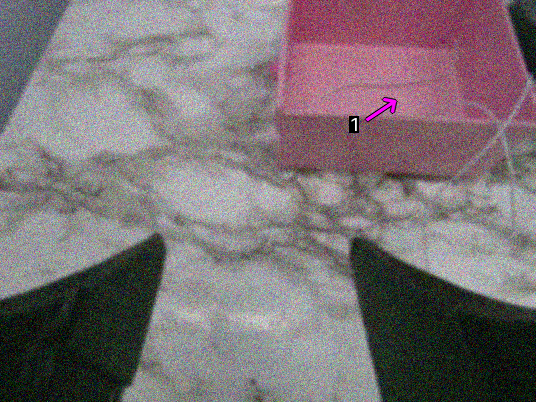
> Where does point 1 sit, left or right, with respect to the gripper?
Right, no doubt.
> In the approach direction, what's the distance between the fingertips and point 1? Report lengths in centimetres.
18.1 cm or so.
